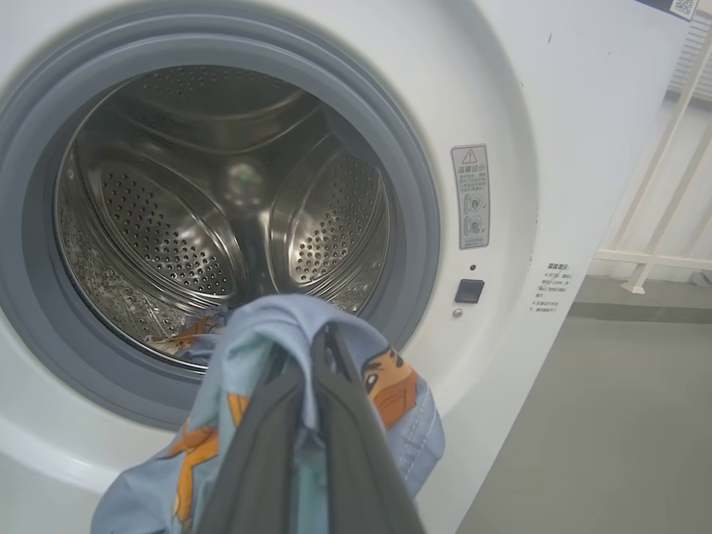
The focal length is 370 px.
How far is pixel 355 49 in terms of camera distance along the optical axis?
0.691ft

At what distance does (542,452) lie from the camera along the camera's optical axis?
74.6cm

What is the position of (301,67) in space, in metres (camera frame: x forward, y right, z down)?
(0.207, -0.031, -0.116)

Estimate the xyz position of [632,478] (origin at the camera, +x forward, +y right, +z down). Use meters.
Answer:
(0.727, 0.521, 0.399)

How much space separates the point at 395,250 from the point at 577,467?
2.205 feet

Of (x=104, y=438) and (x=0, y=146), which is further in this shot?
(x=104, y=438)

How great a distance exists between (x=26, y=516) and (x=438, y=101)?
0.492 meters

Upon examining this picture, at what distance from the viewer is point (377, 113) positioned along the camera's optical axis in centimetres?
23.6

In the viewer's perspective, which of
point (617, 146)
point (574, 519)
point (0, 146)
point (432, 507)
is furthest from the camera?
point (574, 519)

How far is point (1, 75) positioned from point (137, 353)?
0.882 ft

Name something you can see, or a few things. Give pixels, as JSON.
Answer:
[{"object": "steel drum", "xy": [214, 206]}, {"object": "garment", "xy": [281, 320]}]

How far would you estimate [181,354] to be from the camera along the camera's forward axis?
0.395 metres

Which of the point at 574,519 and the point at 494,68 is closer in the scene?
the point at 494,68

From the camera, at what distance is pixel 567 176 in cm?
27.0

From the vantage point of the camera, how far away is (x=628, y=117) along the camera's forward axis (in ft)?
0.837

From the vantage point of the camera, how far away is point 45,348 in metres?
0.263

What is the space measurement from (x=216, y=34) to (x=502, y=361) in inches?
13.21

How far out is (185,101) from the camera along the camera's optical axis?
445 millimetres
